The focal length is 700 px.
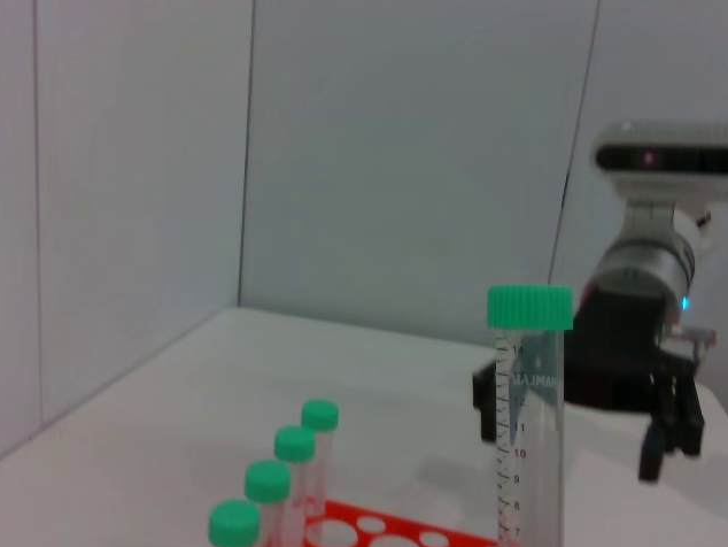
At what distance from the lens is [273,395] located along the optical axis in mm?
659

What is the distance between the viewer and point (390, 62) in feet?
2.718

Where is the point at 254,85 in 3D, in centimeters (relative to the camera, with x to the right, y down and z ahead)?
(-13.5, -23.1, 86.2)

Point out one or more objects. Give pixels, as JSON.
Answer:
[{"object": "held tube", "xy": [527, 425]}]

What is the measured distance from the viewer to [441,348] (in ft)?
2.738

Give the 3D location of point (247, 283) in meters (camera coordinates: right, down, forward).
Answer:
(-0.153, 0.013, 0.916)

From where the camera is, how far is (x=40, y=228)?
1.685ft

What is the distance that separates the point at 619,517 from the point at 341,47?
1.924 feet

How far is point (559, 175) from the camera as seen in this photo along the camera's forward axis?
82.6cm

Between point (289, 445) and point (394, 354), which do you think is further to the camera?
point (394, 354)

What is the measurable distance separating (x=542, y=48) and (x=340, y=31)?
23.4cm

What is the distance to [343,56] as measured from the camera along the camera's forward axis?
837mm

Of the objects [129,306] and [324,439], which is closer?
[324,439]

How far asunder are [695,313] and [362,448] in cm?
47.5

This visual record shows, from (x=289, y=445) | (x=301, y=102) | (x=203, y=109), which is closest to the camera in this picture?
(x=289, y=445)

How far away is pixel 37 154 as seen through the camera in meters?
0.499

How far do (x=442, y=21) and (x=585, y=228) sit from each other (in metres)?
0.292

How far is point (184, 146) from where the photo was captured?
0.713m
